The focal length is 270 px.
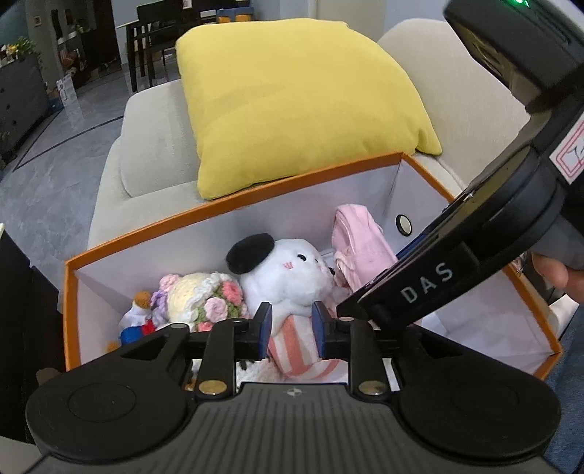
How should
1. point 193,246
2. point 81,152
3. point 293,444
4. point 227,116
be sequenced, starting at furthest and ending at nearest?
point 81,152 → point 227,116 → point 193,246 → point 293,444

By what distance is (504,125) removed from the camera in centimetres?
28.1

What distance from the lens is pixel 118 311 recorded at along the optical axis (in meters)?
0.182

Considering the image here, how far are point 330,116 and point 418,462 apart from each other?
0.322 meters

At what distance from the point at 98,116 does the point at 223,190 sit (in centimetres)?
203.0

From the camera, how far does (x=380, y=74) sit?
0.302 m

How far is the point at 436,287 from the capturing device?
6.7 centimetres

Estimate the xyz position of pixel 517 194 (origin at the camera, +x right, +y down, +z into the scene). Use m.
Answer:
(0.050, -0.012, 0.046)

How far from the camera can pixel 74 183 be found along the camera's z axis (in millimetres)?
963

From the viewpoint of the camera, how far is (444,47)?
332mm

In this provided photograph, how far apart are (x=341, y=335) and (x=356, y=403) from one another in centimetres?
4.1

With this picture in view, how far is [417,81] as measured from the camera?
0.399 m

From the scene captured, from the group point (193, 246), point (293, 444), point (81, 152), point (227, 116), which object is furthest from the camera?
point (81, 152)

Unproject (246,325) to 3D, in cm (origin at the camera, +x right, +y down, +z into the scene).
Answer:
(-1.8, 2.8, 9.2)

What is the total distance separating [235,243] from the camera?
19.0 centimetres

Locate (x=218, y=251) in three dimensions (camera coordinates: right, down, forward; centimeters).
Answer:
(-5.6, 0.4, 18.9)

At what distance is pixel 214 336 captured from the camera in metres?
0.078

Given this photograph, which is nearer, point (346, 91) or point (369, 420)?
point (369, 420)

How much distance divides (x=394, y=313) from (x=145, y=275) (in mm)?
168

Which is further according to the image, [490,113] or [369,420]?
[490,113]

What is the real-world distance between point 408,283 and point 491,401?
4.1 cm

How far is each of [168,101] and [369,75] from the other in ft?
1.047

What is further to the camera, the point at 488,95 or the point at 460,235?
the point at 488,95
